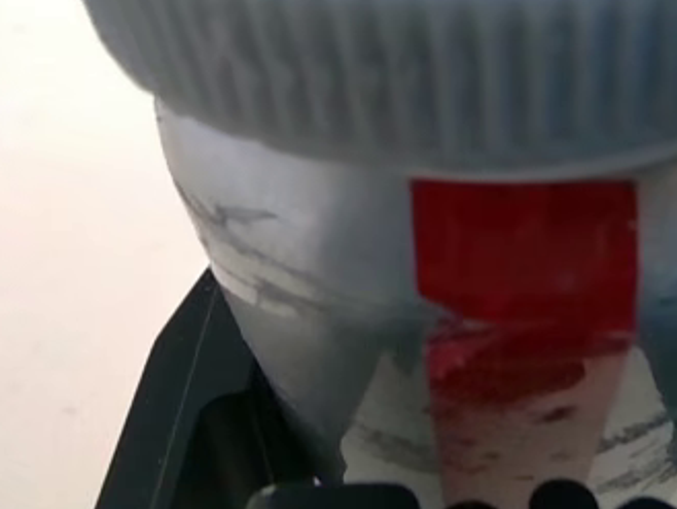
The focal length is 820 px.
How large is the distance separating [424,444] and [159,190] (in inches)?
10.75

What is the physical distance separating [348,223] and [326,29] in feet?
0.058

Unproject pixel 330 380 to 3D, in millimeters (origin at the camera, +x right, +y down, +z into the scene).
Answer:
(0, 11, 74)

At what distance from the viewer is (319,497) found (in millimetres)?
69

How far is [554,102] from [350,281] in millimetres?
23

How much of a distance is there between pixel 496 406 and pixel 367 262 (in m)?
0.018

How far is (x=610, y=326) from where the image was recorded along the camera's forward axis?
2.40 inches

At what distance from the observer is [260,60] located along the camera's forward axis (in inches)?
1.94

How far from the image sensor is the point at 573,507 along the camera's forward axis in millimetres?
64

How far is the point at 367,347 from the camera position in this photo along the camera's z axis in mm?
67

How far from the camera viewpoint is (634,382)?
0.222 ft

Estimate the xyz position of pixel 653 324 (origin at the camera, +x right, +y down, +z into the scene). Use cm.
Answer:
(2.5, 0.6, 6.2)

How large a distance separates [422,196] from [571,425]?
0.028 meters

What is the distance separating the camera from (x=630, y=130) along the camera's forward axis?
0.159 feet

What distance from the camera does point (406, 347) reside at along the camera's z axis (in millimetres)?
65

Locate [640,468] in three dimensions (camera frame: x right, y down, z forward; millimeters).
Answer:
(31, 22, 83)

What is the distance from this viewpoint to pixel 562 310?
0.196ft
